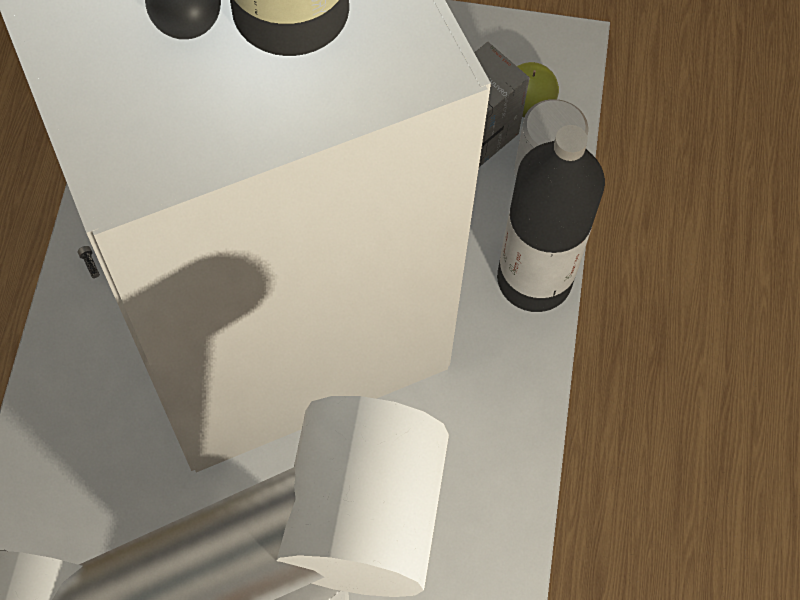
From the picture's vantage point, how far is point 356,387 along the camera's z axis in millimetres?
1408

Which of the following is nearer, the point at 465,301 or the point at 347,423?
the point at 347,423

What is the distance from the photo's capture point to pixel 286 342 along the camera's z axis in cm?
121.9

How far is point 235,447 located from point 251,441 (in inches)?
0.72

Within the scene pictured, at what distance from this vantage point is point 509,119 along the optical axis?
5.073 ft

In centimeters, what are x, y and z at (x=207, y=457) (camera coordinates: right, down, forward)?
(-20.4, 16.7, 140.3)

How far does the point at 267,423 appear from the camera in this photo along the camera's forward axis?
1389 mm

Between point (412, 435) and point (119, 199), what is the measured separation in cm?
26.1

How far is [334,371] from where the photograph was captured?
1338 millimetres

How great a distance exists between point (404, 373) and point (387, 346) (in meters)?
0.102

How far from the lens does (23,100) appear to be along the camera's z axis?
2.669m

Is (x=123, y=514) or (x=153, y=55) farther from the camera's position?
(x=123, y=514)

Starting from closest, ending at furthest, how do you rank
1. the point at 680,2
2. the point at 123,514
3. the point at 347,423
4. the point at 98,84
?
the point at 347,423
the point at 98,84
the point at 123,514
the point at 680,2

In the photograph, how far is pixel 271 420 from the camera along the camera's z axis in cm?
138.6

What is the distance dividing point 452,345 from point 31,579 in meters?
0.615

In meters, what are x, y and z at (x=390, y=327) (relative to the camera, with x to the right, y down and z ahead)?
(-0.009, 0.027, 1.296)

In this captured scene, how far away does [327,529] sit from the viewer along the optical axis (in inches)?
34.05
